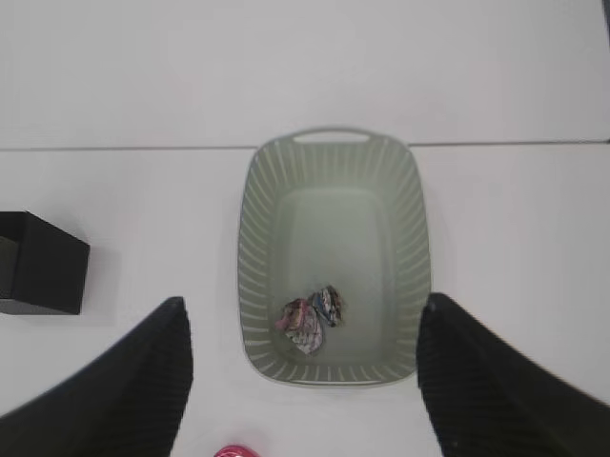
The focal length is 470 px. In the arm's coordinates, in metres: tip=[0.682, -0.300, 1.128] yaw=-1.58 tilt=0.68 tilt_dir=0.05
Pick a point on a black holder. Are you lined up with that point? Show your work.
Black holder: pixel (38, 263)
Where the gripper would land if lowered straight down: (315, 323)
Error right in the image ≈ -0.246 m
Error up in the image ≈ 0.057 m
Image right, in the arm's axes = (cos(yaw), sin(yaw)) = (cos(-1.58), sin(-1.58)) = (-0.009, -1.000)
Image up, in the arm's axes = (-sin(yaw), cos(yaw)) = (1.000, -0.009)
Move = error right × image right + error up × image up = -0.246 × (-0.009, -1.000) + 0.057 × (1.000, -0.009) = (0.059, 0.245) m
Goal = tip + move = (0.682, -0.300) + (0.059, 0.245) = (0.741, -0.055) m
Distance to move = √(0.059² + 0.245²) = 0.252 m
Lined up (within 0.02 m)? 0.252 ≥ 0.02, so no
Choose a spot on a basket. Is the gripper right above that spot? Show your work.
Basket: pixel (262, 238)
Where the gripper would land if lowered straight down: (315, 323)
Error right in the image ≈ -0.050 m
Error up in the image ≈ 0.083 m
Image right, in the arm's axes = (cos(yaw), sin(yaw)) = (cos(-1.58), sin(-1.58)) = (-0.009, -1.000)
Image up, in the arm's axes = (-sin(yaw), cos(yaw)) = (1.000, -0.009)
Move = error right × image right + error up × image up = -0.050 × (-0.009, -1.000) + 0.083 × (1.000, -0.009) = (0.083, 0.049) m
Goal = tip + move = (0.682, -0.300) + (0.083, 0.049) = (0.765, -0.251) m
Distance to move = √(0.083² + 0.049²) = 0.096 m
Lined up (within 0.02 m)? 0.096 ≥ 0.02, so no
